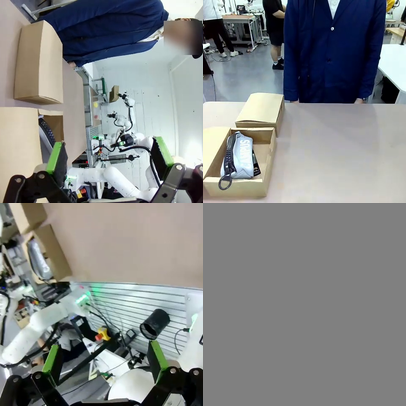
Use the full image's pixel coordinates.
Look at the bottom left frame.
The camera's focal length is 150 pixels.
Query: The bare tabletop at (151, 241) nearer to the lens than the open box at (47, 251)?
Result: Yes.
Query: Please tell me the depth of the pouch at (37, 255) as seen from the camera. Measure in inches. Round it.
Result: 26 in.
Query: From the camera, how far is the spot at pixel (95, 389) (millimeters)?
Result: 3166 mm.
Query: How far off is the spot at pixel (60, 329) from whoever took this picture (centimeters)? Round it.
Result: 280 cm.
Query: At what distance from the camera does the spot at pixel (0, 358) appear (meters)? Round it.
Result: 0.72 m.
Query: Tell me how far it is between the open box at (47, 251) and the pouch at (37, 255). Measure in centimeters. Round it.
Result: 11 cm.
